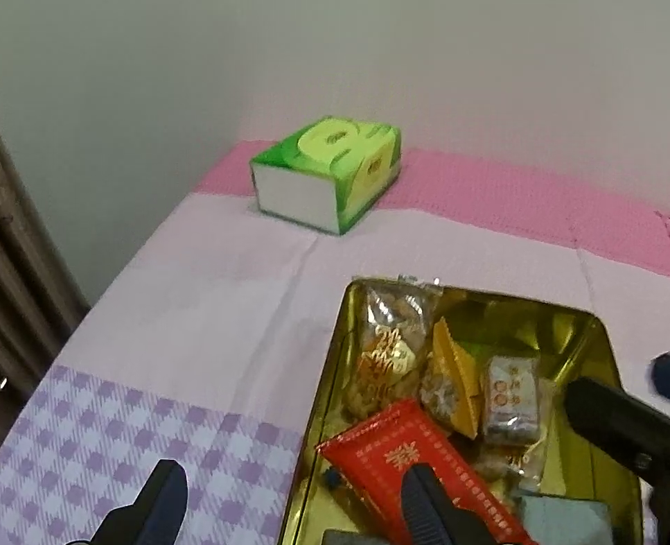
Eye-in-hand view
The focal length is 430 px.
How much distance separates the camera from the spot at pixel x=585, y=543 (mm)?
150 mm, roughly.
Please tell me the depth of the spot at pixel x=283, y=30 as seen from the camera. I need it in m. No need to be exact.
Around 0.45 m.
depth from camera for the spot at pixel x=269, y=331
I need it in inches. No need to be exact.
About 12 in from the camera.
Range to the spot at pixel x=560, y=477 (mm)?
Somewhere near 209 mm.
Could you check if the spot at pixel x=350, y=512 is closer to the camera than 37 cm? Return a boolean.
true
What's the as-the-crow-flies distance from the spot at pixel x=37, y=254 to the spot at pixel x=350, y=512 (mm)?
It's about 894 mm.
